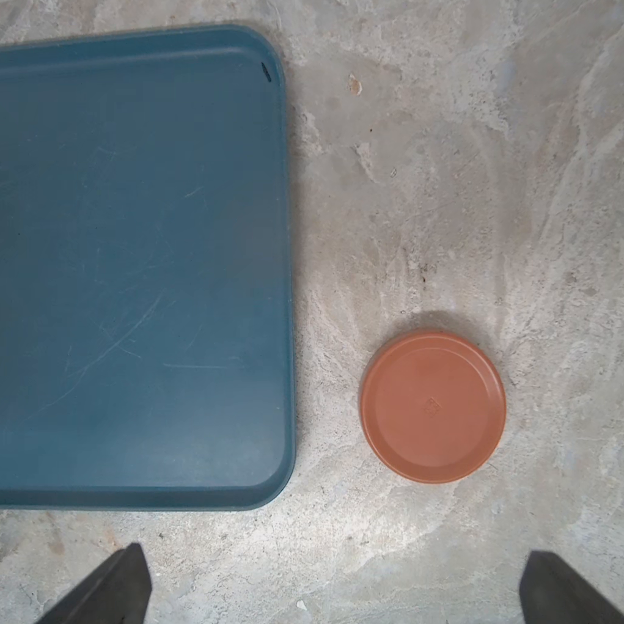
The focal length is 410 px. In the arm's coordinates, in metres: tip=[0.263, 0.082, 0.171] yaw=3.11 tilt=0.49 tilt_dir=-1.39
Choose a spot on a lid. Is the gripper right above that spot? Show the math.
Lid: pixel (431, 406)
Going straight down, the gripper lands at: (363, 432)
Offset right in the picture ≈ 0.039 m
Offset up in the picture ≈ 0.014 m
Picture right, in the arm's axes = (cos(yaw), sin(yaw)) = (cos(3.11), sin(3.11)) = (-1.000, 0.032)
Picture up, in the arm's axes = (-sin(yaw), cos(yaw)) = (-0.032, -1.000)
Move = offset right × picture right + offset up × picture up = 0.039 × (-1.000, 0.032) + 0.014 × (-0.032, -1.000) = (-0.039, -0.013) m
Target = tip + move = (0.263, 0.082) + (-0.039, -0.013) = (0.224, 0.069) m
Distance to move = √((-0.039)² + (-0.013)²) = 0.041 m
Lined up (within 0.02 m)? 0.041 ≥ 0.02, so no
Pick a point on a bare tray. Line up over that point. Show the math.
Bare tray: pixel (17, 263)
Going straight down, the gripper lands at: (363, 432)
Offset right in the picture ≈ -0.225 m
Offset up in the picture ≈ 0.095 m
Picture right, in the arm's axes = (cos(yaw), sin(yaw)) = (cos(3.11), sin(3.11)) = (-1.000, 0.032)
Picture up, in the arm's axes = (-sin(yaw), cos(yaw)) = (-0.032, -1.000)
Move = offset right × picture right + offset up × picture up = -0.225 × (-1.000, 0.032) + 0.095 × (-0.032, -1.000) = (0.222, -0.102) m
Target = tip + move = (0.263, 0.082) + (0.222, -0.102) = (0.485, -0.020) m
Distance to move = √(0.222² + (-0.102)²) = 0.244 m
Lined up to begin with (within 0.02 m)? 0.244 ≥ 0.02, so no
